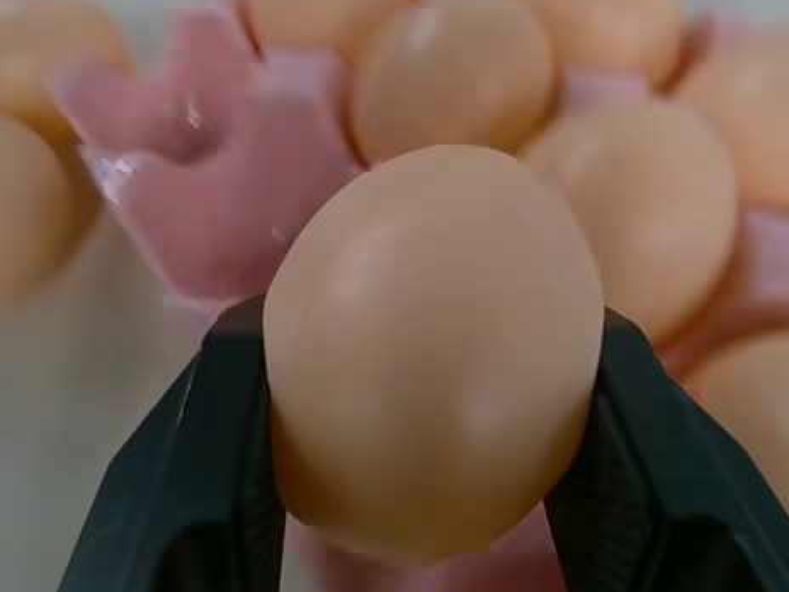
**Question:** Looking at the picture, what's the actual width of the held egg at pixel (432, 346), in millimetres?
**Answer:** 34 millimetres.

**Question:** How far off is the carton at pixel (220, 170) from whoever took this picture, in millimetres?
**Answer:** 130 millimetres.

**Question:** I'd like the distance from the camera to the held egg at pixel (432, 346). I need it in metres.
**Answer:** 0.063 metres.

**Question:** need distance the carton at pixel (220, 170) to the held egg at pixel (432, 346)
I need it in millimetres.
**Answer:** 79 millimetres.

